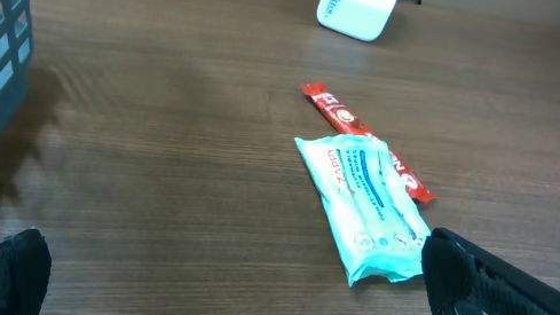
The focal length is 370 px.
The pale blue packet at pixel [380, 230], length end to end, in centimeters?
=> About 11.7 cm, I think.
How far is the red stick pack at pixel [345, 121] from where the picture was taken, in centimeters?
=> The camera is 35.1 cm from the red stick pack at pixel [345, 121].
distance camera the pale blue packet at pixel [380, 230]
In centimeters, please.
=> The pale blue packet at pixel [380, 230] sits about 25.2 cm away.
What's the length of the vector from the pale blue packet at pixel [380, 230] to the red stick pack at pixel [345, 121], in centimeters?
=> About 12.3 cm.
